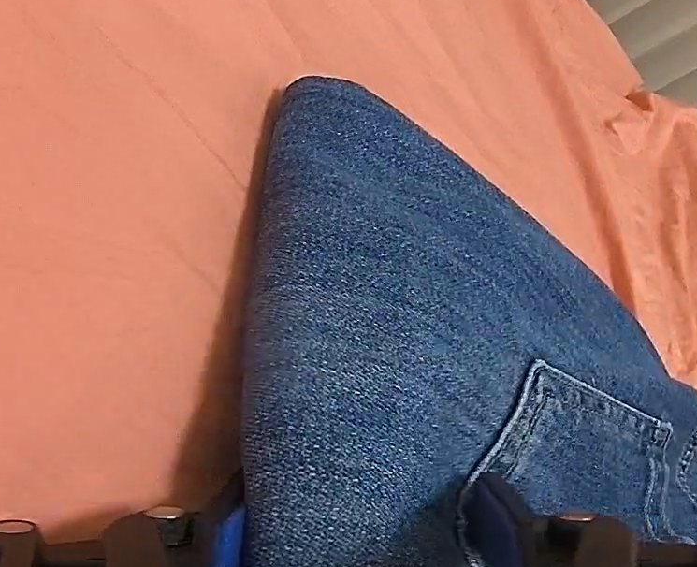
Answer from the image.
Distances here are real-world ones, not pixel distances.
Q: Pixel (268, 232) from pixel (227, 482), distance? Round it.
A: ~0.06m
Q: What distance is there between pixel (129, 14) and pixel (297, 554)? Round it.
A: ~0.14m
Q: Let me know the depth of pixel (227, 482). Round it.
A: ~0.13m
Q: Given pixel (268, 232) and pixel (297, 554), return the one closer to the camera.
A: pixel (297, 554)
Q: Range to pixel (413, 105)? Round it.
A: ~0.30m
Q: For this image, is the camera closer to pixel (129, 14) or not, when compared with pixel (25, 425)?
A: no
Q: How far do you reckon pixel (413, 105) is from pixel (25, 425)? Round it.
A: ~0.23m
